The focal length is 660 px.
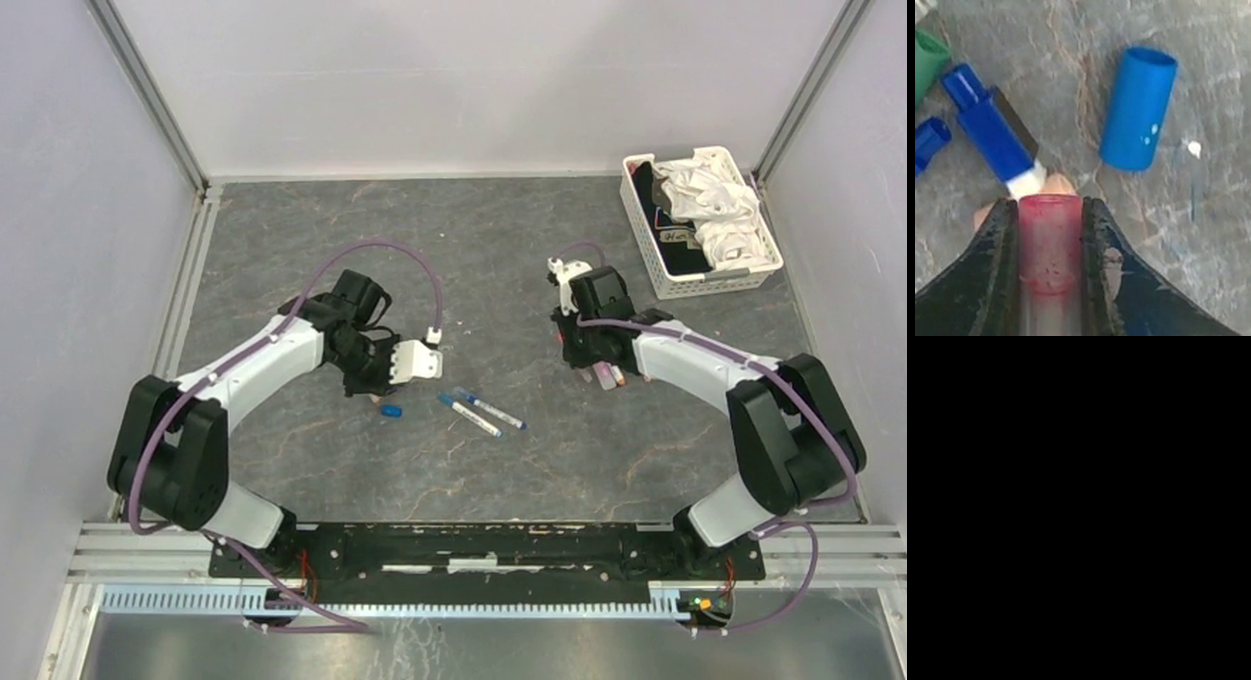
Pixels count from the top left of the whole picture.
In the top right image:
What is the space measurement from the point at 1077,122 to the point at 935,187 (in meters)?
0.05

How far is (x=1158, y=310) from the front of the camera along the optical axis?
0.284 ft

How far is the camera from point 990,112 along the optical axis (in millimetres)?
176

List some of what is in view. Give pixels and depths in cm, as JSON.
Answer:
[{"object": "pink cap", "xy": [1048, 248], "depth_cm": 13.1}]

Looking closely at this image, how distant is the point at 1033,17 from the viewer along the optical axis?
175 mm

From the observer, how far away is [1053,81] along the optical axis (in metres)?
0.18

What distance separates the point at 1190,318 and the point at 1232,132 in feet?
0.36

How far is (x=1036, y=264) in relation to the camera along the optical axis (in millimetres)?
130

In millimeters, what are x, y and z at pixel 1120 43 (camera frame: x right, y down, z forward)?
(10, -34, 177)

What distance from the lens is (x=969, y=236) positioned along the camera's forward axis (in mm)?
208

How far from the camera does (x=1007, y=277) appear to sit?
10.1 cm

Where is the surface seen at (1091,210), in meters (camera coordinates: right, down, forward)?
(0.002, 0.008, 0.135)

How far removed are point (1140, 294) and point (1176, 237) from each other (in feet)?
0.38

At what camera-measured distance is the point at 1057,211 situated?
13.0 cm
